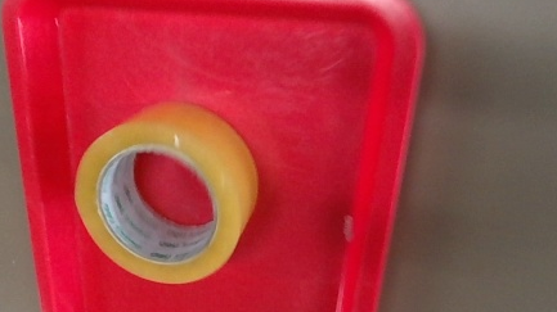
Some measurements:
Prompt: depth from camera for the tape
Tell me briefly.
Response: The tape lies at roughly 31.8 cm from the camera.

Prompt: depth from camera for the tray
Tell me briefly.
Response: The tray lies at roughly 29.4 cm from the camera.

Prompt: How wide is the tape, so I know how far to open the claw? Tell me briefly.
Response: The width of the tape is 12.5 cm.

